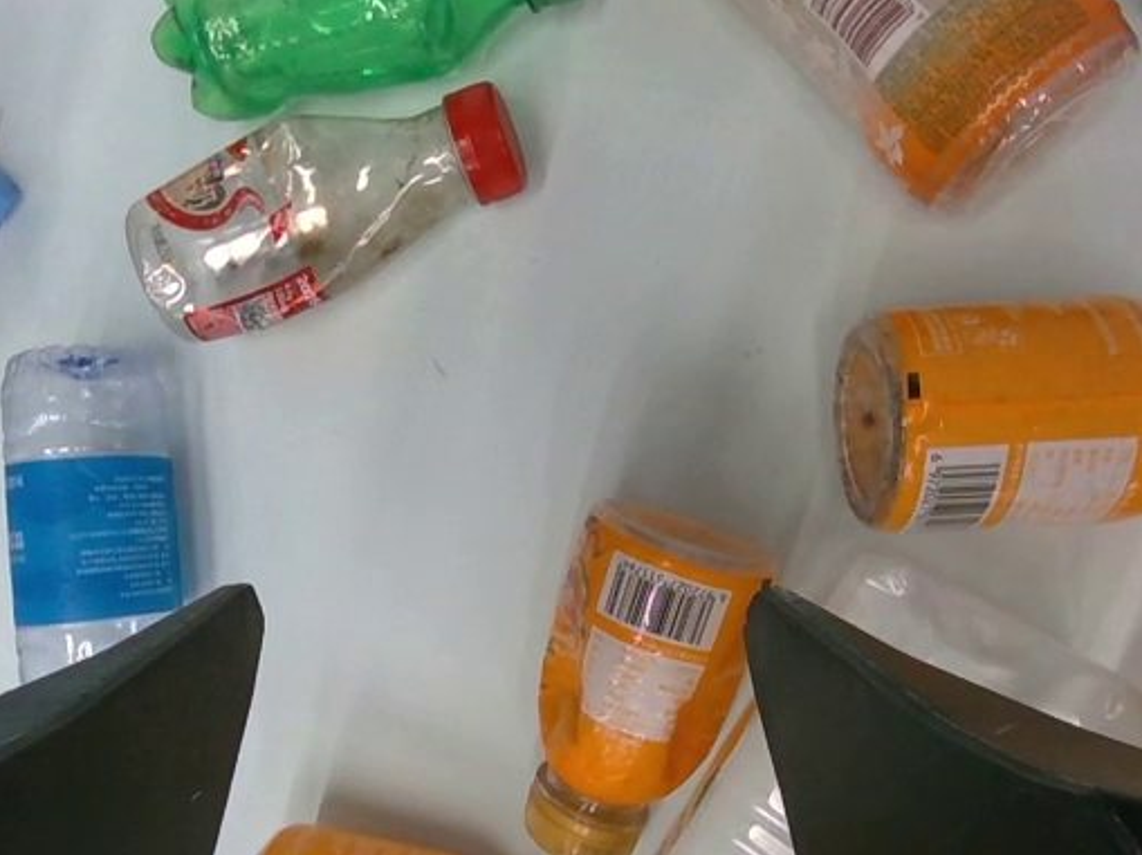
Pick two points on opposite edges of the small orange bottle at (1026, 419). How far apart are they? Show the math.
Real span ~ 5.6 cm
Edges: (1022, 306), (1031, 522)
Span in the image = sqrt((1031 - 1022)**2 + (522 - 306)**2) = 216 px
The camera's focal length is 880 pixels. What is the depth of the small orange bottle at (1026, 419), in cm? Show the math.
Depth = focal length * real span / span in the image = 880 * 5.6 / 216 = 22.8 cm
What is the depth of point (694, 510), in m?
0.312
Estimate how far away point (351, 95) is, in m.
0.350
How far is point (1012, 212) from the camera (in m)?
0.278
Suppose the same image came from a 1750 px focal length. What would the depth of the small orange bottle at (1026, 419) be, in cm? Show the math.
Depth = focal length * real span / span in the image = 1750 * 5.6 / 216 = 45.4 cm
